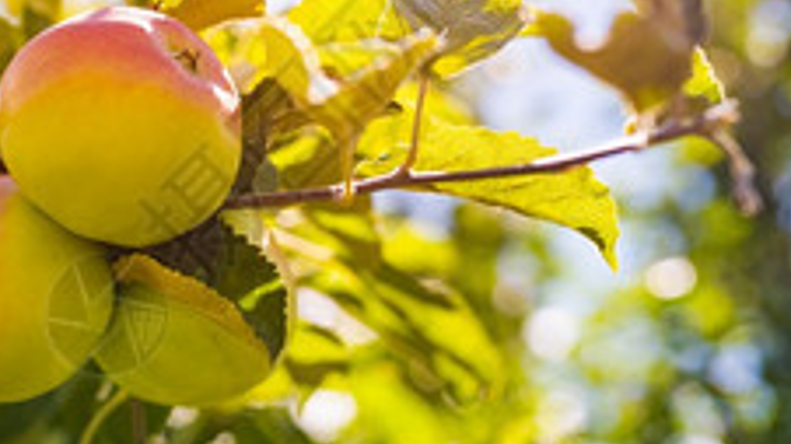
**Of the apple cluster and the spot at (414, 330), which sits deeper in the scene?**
The spot at (414, 330)

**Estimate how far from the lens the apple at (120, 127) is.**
47.0 centimetres

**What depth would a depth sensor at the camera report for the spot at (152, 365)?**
51.1 centimetres

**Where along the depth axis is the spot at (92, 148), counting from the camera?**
46.9 centimetres

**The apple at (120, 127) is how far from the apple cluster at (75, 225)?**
3.3 centimetres

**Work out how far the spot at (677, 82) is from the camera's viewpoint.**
48.5 centimetres

